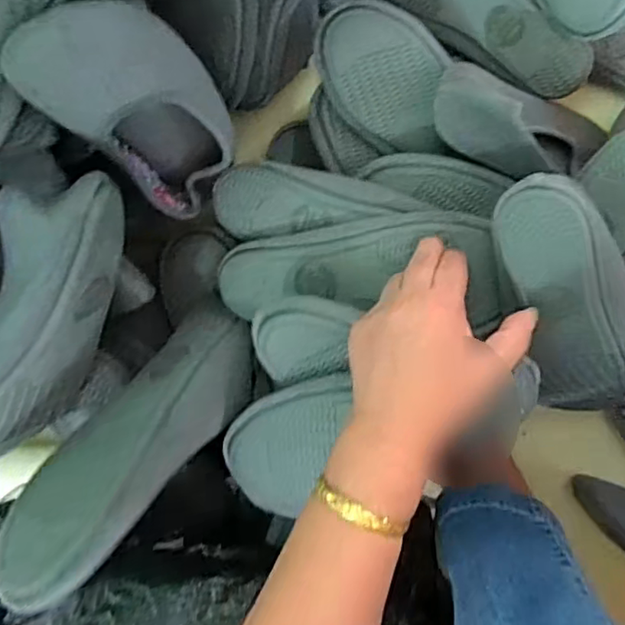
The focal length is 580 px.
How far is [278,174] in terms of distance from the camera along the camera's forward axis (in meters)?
0.460

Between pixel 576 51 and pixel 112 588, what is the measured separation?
542mm

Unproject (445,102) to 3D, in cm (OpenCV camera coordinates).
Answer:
(9.9, -15.7, 39.8)

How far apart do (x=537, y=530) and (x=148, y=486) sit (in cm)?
30.9

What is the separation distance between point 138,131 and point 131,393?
0.199 metres

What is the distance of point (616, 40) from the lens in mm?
441

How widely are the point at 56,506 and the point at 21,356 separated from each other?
0.340 ft

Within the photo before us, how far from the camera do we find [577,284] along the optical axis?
362 mm

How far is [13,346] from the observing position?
428 millimetres

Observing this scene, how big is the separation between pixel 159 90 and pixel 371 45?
0.548 feet

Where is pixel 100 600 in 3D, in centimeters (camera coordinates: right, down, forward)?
(-14.0, 19.2, 50.4)

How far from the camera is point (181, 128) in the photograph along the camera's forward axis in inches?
17.87

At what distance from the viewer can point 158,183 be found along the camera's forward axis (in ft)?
1.741

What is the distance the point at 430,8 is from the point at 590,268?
270mm

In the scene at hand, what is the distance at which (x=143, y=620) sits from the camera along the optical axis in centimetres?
49.3

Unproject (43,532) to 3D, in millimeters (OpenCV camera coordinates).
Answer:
(-163, 130, 453)

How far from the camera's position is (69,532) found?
1.413 ft

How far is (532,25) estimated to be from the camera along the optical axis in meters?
0.425
